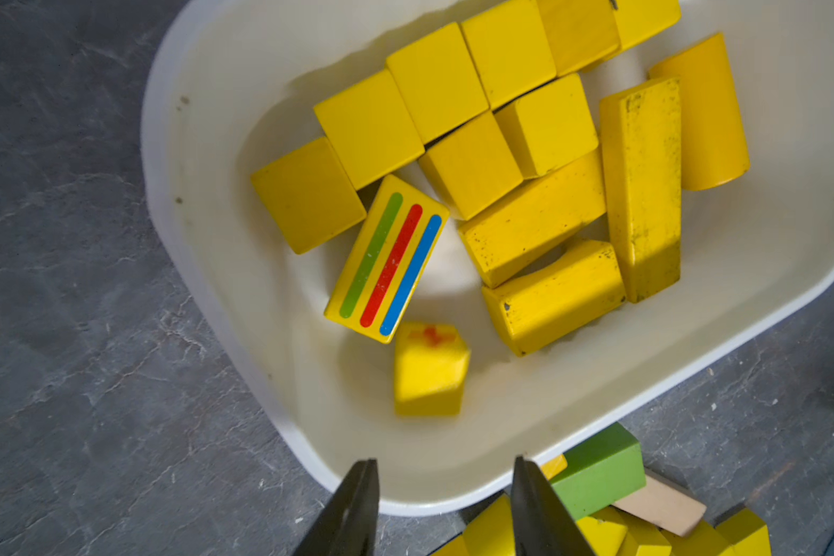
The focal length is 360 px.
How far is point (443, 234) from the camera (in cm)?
17.5
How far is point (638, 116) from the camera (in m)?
0.149
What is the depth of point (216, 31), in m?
0.088
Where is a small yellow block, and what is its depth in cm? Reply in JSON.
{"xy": [430, 372], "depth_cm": 14.8}
